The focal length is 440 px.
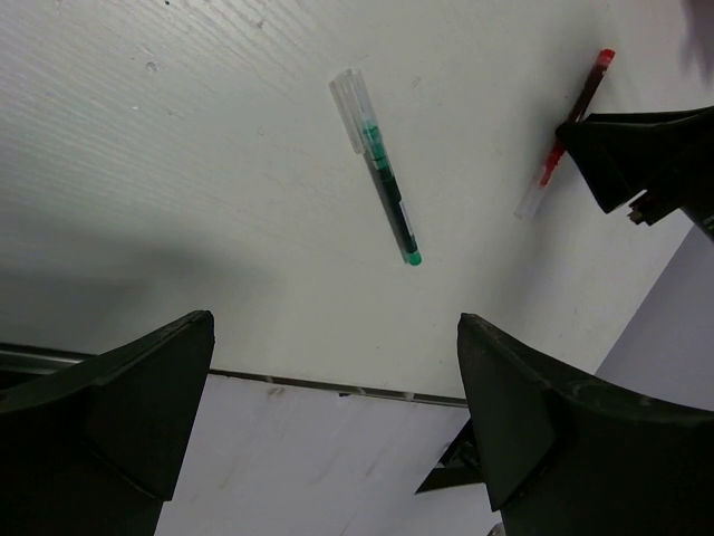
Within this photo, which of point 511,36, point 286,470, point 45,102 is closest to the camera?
point 45,102

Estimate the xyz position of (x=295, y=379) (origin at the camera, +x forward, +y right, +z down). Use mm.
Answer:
(304, -37, 74)

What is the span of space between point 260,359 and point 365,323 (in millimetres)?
82

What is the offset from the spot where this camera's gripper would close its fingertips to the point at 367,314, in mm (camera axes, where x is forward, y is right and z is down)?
(166, 19, 13)

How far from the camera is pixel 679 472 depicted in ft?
0.170

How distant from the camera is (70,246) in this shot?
0.184m

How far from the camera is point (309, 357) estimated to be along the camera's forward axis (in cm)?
30.2

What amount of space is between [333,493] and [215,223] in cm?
29.3

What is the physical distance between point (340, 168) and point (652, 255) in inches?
22.49

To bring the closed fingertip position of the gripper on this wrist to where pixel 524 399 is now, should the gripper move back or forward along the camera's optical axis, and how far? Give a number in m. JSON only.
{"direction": "back", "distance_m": 0.059}

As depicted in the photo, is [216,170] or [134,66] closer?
[134,66]

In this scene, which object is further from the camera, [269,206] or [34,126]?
[269,206]

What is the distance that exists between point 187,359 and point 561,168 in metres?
0.359

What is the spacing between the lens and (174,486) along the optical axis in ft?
0.389

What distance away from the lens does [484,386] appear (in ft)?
0.386

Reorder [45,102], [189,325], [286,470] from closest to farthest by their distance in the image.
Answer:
[189,325] < [45,102] < [286,470]

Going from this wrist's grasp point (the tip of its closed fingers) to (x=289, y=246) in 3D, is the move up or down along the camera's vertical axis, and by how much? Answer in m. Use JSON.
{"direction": "up", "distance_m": 0.032}

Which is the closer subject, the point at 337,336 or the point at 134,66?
the point at 134,66

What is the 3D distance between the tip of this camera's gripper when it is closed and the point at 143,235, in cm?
10.7

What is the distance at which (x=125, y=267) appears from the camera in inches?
7.94

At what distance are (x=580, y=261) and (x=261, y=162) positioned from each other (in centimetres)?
40.7

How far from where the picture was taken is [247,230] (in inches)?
9.04

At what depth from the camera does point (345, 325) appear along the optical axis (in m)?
0.308

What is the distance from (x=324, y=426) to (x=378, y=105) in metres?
0.236

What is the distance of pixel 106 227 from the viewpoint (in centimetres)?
18.9

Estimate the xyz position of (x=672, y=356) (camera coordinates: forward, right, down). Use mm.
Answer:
(693, 518, 135)

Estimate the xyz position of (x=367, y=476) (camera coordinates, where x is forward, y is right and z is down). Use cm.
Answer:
(42.0, 1.8, 19.6)
